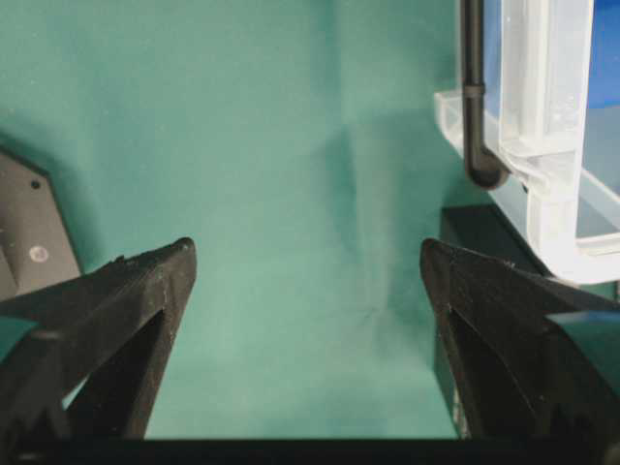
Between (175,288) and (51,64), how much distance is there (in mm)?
242

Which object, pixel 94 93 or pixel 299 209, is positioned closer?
pixel 94 93

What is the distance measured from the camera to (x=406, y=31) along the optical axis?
0.350 meters

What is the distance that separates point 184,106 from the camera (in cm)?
35.7

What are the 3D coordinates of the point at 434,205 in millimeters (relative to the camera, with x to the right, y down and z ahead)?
(88, -14, 404)

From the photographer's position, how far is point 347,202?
1.301 ft

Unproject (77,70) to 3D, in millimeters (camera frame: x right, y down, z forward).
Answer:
(-124, -88, 343)

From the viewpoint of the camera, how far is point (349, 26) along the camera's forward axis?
34.5cm

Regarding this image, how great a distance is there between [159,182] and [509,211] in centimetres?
20.6

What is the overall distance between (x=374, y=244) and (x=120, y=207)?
166mm

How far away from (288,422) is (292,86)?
0.267m

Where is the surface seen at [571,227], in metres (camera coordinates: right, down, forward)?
(0.102, 0.000, 0.232)

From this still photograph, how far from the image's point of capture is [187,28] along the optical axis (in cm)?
33.8

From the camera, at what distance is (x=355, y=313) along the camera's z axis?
438 millimetres

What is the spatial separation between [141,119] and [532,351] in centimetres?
30.4

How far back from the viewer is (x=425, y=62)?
1.178ft

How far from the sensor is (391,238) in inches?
16.23

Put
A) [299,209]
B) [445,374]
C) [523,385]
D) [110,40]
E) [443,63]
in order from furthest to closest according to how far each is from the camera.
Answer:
1. [445,374]
2. [299,209]
3. [443,63]
4. [110,40]
5. [523,385]

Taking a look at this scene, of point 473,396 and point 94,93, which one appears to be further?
point 94,93

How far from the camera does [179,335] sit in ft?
1.427

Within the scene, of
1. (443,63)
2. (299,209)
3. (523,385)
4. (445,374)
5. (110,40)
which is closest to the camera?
(523,385)

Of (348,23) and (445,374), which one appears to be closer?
(348,23)

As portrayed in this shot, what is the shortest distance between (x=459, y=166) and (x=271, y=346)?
0.600ft
